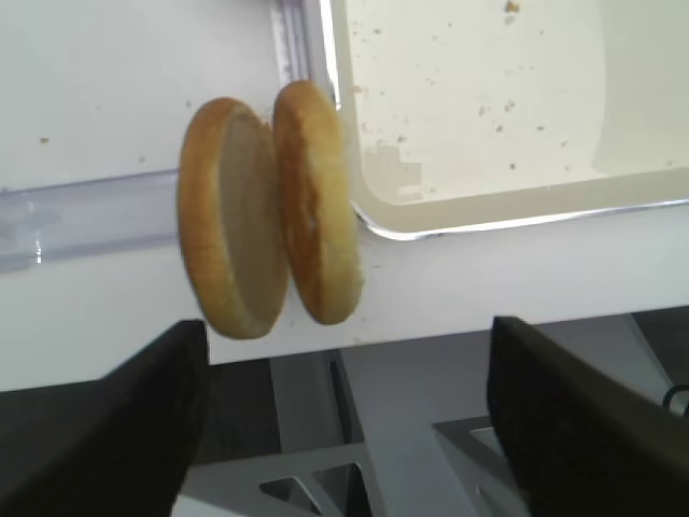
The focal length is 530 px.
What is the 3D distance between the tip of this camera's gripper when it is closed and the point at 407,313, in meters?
0.152

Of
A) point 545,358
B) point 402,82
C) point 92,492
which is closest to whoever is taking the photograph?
point 92,492

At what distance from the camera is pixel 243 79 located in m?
0.236

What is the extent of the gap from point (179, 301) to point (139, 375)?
0.583ft

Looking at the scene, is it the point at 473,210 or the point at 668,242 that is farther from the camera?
the point at 668,242

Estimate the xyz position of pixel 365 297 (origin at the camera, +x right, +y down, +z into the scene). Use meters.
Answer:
(0.010, 0.033, 0.266)

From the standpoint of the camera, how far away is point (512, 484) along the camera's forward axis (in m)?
0.365

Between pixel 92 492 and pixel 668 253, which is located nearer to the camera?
pixel 92 492

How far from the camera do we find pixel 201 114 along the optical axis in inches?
6.74

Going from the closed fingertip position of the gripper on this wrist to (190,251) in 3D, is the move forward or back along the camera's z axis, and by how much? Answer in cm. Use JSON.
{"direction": "forward", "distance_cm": 3.8}

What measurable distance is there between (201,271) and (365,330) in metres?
0.128

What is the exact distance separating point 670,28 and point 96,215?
0.274 meters

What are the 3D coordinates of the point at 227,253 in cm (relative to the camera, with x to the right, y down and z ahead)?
(-3.6, 0.6, 16.2)

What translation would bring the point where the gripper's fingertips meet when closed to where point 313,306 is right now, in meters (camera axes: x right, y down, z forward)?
(-0.012, -0.002, 0.065)

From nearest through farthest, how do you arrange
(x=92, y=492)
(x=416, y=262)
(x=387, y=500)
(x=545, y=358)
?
1. (x=92, y=492)
2. (x=545, y=358)
3. (x=416, y=262)
4. (x=387, y=500)

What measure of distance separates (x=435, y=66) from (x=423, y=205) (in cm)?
6.3

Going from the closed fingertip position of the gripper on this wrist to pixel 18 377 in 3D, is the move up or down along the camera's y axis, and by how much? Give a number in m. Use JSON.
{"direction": "down", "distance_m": 0.045}

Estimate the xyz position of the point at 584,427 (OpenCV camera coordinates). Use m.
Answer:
(0.035, 0.028, 0.078)

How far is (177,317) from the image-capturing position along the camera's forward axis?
0.263 meters

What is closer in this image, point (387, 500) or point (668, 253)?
point (668, 253)

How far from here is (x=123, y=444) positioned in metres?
0.079

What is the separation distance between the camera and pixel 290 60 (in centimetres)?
23.5

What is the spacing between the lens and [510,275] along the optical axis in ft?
0.870

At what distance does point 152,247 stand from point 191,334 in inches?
6.26

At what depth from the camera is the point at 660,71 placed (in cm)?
24.0

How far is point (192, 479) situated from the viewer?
0.273 m

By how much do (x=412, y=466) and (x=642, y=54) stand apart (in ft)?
1.213
